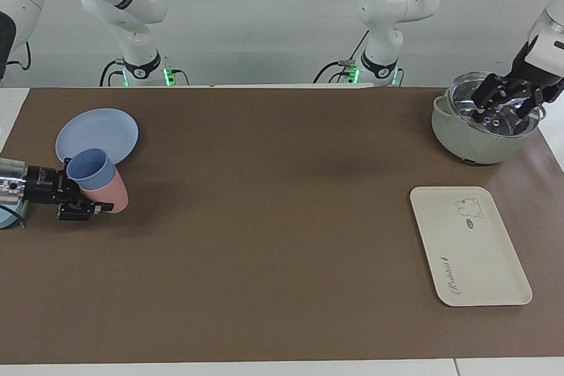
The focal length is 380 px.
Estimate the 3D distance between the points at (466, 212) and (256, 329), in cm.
60.9
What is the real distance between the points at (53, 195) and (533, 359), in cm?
103.8
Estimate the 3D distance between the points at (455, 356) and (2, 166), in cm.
96.6
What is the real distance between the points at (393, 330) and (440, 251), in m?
0.230
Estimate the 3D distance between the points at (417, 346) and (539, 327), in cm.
28.1
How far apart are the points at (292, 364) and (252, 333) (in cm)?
10.2
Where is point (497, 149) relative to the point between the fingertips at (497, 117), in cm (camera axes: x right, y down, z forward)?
17.1, 5.3, 27.9
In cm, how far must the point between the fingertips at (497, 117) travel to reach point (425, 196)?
33.8
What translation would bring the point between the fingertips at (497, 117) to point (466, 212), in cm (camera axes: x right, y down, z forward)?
8.2, 21.6, 26.6
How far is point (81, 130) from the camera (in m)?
1.117
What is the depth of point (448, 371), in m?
0.776
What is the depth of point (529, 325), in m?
0.836
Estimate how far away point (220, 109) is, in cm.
119.1
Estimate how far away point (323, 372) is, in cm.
77.3
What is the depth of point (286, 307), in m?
0.850
